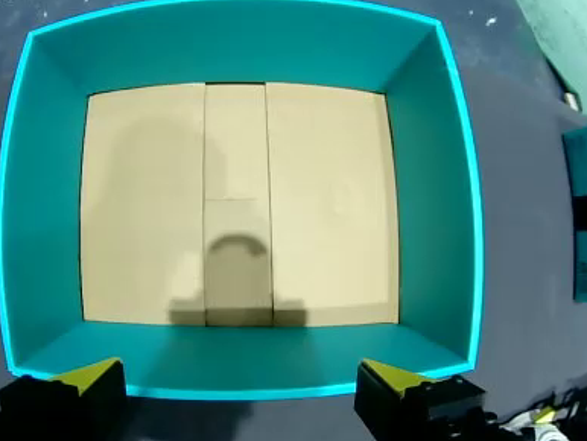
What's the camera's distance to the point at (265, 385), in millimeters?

191 millimeters

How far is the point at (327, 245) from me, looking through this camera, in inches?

13.2 inches

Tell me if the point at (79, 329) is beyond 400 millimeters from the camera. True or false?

False

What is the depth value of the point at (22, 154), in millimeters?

191 millimeters

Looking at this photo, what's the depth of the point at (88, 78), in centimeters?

27.3 centimeters

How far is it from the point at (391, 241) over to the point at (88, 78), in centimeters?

37.9 centimeters

